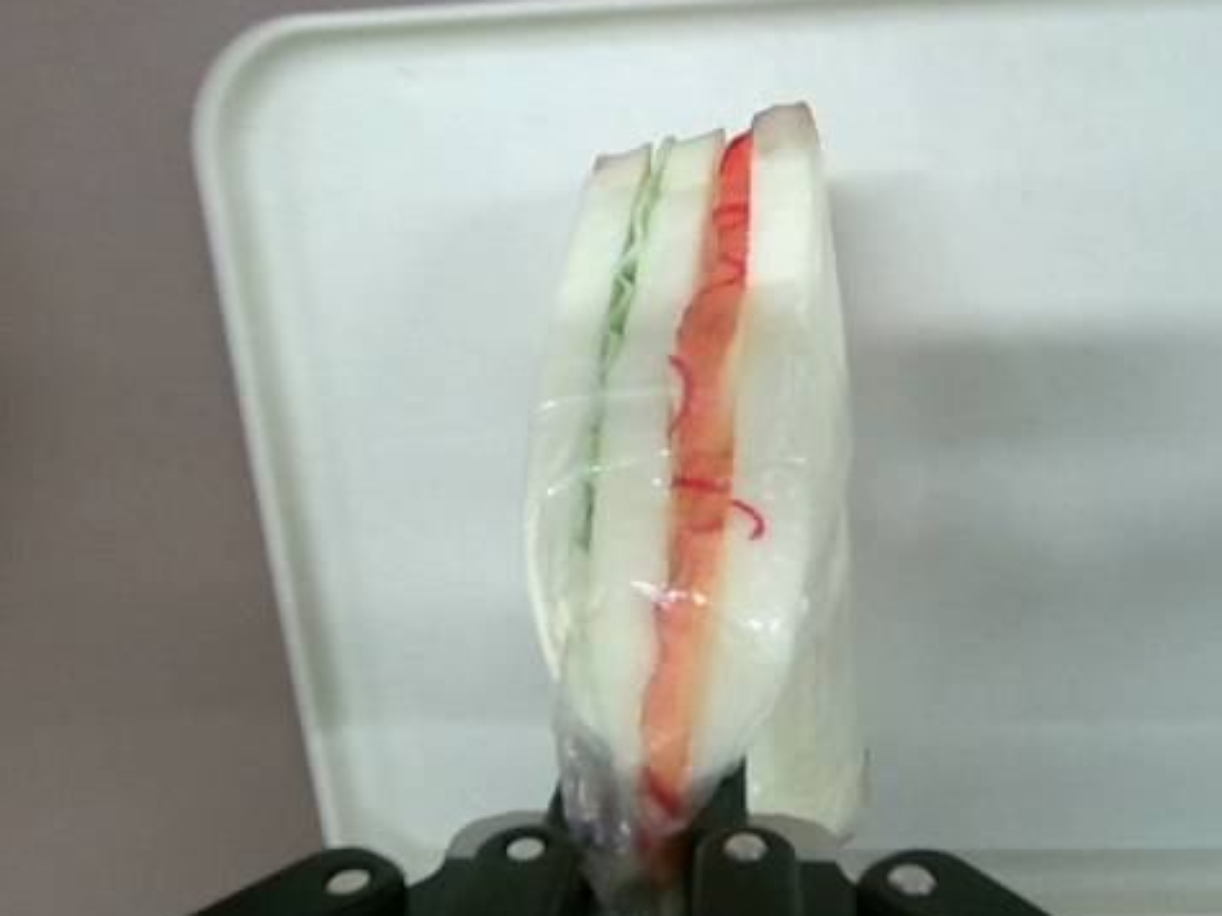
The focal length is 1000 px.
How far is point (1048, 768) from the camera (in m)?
0.299
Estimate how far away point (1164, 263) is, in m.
0.257
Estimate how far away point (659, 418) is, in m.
0.147
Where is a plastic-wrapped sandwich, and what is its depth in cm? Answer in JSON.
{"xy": [690, 423], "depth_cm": 14.5}
